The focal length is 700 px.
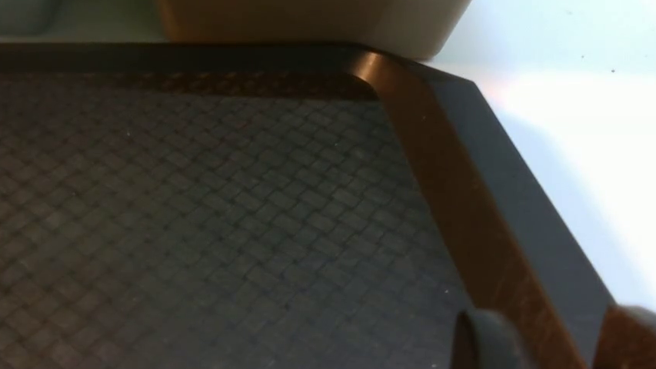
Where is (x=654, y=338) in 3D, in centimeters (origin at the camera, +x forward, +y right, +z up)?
(9.9, 4.5, -2.1)

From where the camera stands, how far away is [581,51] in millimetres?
435

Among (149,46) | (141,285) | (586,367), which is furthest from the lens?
(149,46)

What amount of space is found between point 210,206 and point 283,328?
0.070 metres

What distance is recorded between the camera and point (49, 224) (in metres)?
0.278

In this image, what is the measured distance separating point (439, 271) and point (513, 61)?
0.186m

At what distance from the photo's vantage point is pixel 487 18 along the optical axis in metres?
0.456

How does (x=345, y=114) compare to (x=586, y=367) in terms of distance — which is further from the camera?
(x=345, y=114)

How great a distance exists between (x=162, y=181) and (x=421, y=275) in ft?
0.389

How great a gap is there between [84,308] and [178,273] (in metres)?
0.036

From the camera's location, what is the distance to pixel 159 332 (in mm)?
246

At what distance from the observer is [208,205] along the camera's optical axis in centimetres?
29.6

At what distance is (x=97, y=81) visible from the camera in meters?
0.353

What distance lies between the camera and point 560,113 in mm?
380

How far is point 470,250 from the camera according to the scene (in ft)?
0.924

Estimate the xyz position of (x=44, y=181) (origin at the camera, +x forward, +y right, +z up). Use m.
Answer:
(0.295, -0.121, 0.001)

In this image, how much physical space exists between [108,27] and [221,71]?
0.265 feet

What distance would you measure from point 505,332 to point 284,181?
0.217 m

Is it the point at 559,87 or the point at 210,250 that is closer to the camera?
the point at 210,250

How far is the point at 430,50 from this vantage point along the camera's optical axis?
1.353 ft

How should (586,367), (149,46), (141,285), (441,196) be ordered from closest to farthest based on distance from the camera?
(586,367)
(141,285)
(441,196)
(149,46)

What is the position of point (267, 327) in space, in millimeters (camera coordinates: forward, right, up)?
(252, -22, -52)
